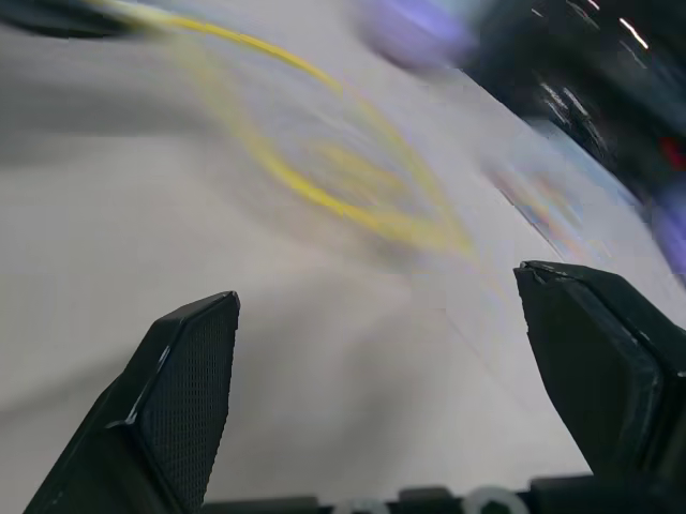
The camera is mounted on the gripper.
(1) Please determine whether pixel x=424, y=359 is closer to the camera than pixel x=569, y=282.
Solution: no
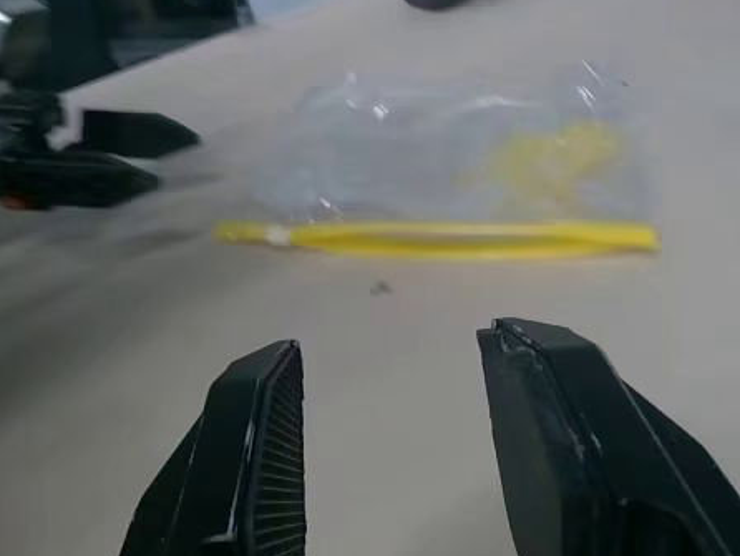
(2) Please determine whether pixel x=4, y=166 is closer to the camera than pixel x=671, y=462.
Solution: no
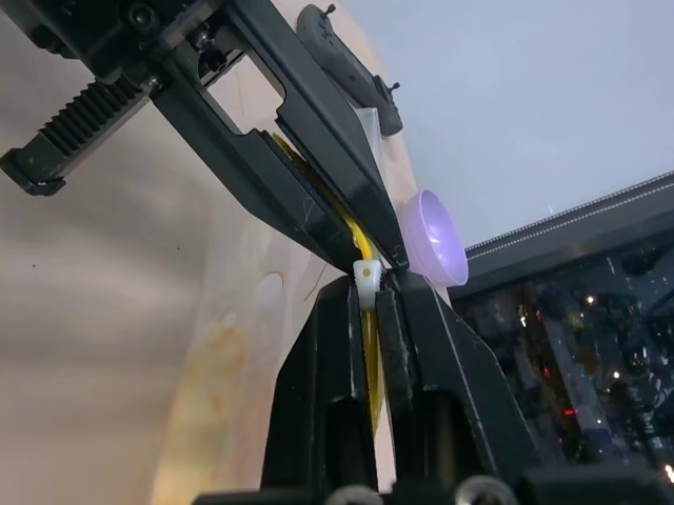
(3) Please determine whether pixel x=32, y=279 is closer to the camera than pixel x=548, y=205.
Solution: yes
